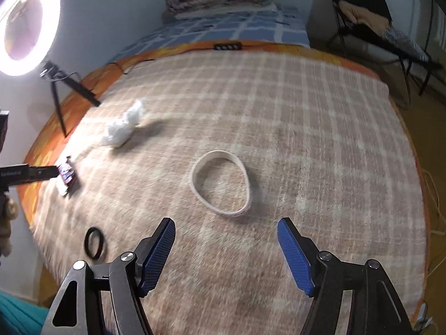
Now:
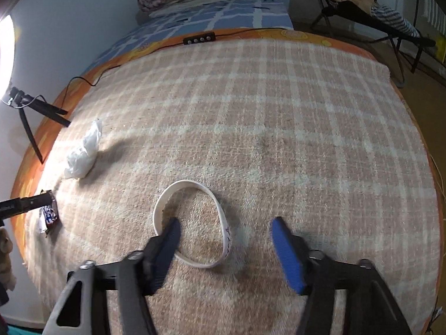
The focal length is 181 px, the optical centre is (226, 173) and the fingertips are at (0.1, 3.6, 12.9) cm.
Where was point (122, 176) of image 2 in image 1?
[160, 147]
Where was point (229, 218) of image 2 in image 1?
[251, 181]
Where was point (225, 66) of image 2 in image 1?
[251, 73]
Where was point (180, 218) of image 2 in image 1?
[210, 179]
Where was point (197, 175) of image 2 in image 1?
[227, 149]
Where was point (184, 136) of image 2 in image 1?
[217, 121]
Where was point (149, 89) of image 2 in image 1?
[184, 83]
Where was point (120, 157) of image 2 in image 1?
[158, 133]
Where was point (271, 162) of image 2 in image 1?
[284, 146]
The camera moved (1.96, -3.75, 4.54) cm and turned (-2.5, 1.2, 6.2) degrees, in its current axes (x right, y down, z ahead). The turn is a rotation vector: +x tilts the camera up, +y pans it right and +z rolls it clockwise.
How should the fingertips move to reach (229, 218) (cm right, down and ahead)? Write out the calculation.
Same point in image 1: (251, 181)
Lens distortion: small
Corrected for the turn = (251, 181) rotated by (2.5, -1.2, -6.2) degrees = (247, 171)
Shift in y = 171 − 218 = -47 px
Pixels from centre = 171 − 173 = -2 px
Depth = (focal length × move down − pixels from centre × move ahead) / shift = (181 × (-3.75) − (-2) × 4.54) / (-47) = (-678.75 − (-9.08)) / (-47) = -669.67 / (-47) = 14.2 cm
Right of the camera = (x − centre x) × depth / focal length = (229 − 226) × 14.2 / 181 = 0.2 cm
Down from the camera = (y − centre y) × depth / focal length = (218 − 173) × 14.2 / 181 = 3.5 cm
Offset = (right, down, depth) − fingertips = (0.2, 3.5, 14.2) − (0.1, 3.6, 12.9) = (0.1, -0.1, 1.3) cm
Would the fingertips close on that exact spot? maybe
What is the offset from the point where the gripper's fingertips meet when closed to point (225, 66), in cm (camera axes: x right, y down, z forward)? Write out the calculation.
Same point in image 1: (251, 73)
Lens distortion: too large to triangulate
Estimated depth ≈ 23.4 cm
Right of the camera ≈ -0.1 cm
Down from the camera ≈ -15.9 cm
Offset = (right, down, depth) − fingertips = (-0.1, -15.9, 23.4) − (0.1, 3.6, 12.9) = (-0.2, -19.5, 10.5) cm
Would the fingertips close on that exact spot? no
